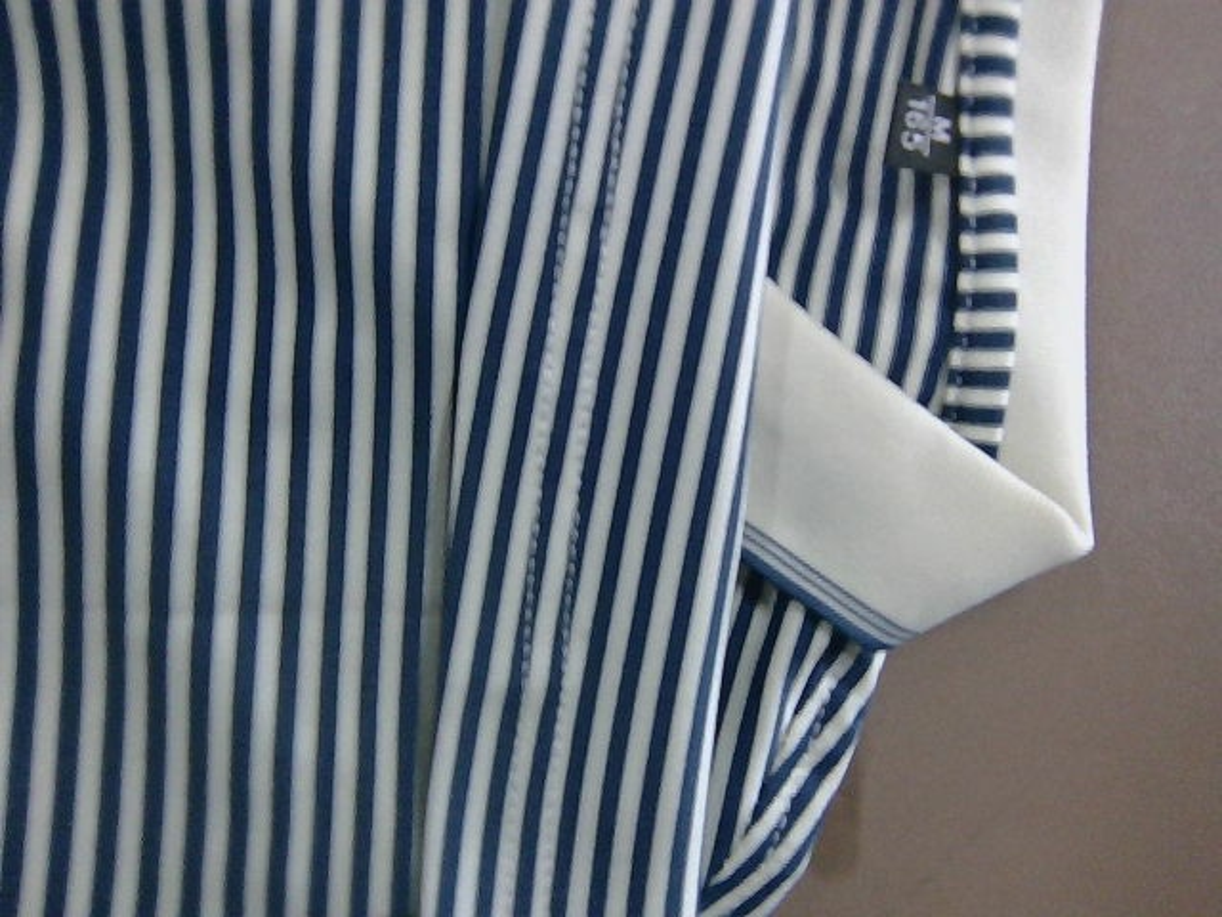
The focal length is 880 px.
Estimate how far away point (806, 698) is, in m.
0.155
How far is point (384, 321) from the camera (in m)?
0.138
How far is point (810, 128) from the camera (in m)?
0.155
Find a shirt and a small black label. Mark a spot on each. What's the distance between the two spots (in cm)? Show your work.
Shirt: pixel (510, 400), depth ~ 13.7 cm
Small black label: pixel (923, 142), depth ~ 15.1 cm
Gap across the image ~ 8.3 cm
Depth gap = 15.1 - 13.7 = 1.4 cm
Distance = sqrt(gap across the image**2 + depth gap**2) = sqrt(8.3**2 + 1.4**2) = 8.4 cm
